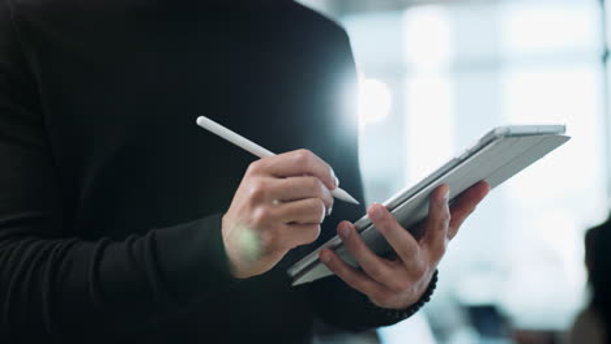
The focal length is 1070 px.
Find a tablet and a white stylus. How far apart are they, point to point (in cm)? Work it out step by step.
Tablet: pixel (457, 175), depth ≈ 91.4 cm
White stylus: pixel (256, 149), depth ≈ 88.8 cm
Difference across the image ≈ 17.2 cm
Depth difference = 91.4 - 88.8 = 2.6 cm
Straight-line distance = √(difference across the image² + depth difference²) = √(17.2² + 2.6²) = 17.4 cm
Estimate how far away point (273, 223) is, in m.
0.831
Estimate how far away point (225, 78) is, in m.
1.100
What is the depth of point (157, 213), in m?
1.028
